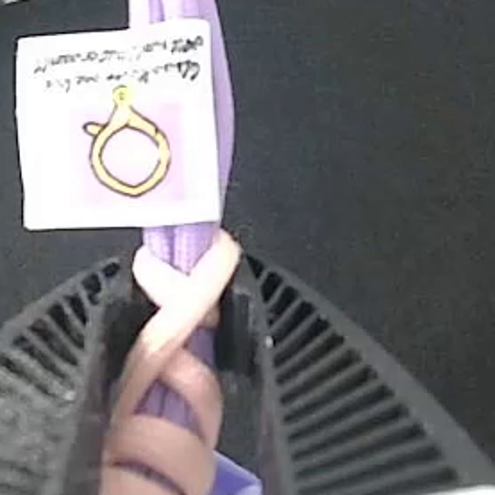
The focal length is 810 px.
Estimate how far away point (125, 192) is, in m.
0.123
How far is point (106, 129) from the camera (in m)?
0.123
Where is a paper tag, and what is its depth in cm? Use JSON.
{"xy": [111, 104], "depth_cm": 12.3}
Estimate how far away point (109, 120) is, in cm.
12.3
